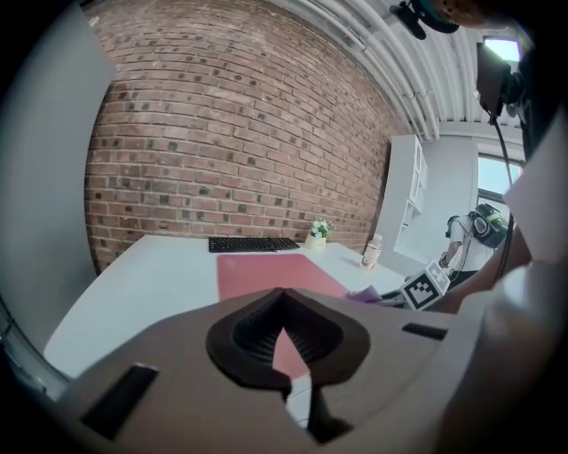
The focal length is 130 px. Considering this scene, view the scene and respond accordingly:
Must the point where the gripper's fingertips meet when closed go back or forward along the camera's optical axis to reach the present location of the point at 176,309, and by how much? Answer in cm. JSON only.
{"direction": "forward", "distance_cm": 10.5}

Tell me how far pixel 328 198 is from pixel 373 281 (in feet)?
1.961

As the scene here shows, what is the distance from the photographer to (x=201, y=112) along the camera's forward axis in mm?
432

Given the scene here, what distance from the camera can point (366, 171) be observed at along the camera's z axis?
1.035m

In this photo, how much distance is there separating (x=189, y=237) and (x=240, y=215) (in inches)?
10.76

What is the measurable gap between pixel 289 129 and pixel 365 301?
81.7 cm

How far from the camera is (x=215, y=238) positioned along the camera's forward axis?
0.578 meters

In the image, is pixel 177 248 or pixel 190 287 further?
pixel 177 248

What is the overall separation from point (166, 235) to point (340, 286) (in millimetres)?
765

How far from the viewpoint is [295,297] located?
0.299 feet

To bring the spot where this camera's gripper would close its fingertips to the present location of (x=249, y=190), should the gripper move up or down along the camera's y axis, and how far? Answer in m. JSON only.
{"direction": "up", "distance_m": 0.226}

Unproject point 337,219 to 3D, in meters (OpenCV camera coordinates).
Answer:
(0.435, -0.044, 1.001)

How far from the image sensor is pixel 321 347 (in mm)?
63

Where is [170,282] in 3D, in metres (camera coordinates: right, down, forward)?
(-0.293, 0.152, 0.279)

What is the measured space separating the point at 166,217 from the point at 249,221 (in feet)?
1.315

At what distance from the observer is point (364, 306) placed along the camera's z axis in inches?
2.78

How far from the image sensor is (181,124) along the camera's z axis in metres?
0.412

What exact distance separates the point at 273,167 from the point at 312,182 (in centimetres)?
27.3

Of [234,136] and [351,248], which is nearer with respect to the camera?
[234,136]

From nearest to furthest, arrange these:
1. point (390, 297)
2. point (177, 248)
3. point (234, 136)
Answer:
1. point (390, 297)
2. point (177, 248)
3. point (234, 136)

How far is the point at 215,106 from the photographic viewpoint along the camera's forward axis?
44.8 cm

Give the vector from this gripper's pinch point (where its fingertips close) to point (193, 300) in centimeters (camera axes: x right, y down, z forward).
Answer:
(-21.2, 12.2, 14.5)

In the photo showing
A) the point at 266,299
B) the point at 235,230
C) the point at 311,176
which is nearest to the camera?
the point at 266,299

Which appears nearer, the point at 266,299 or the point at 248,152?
the point at 266,299

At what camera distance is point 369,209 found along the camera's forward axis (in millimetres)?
1199

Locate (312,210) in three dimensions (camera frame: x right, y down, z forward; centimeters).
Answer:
(20.2, -9.5, 86.0)

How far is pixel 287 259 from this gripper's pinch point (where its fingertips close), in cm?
47.4
